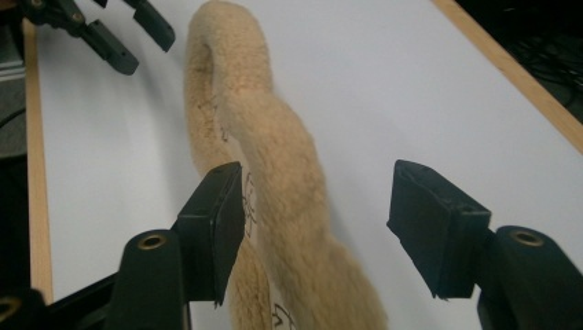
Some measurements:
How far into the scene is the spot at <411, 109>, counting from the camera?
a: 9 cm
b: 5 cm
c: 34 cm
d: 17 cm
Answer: c
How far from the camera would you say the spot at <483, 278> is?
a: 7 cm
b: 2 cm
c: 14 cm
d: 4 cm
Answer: a
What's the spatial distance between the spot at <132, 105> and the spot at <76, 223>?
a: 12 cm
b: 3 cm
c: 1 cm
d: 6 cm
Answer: a
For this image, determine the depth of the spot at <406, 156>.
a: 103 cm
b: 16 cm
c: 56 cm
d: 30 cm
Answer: d
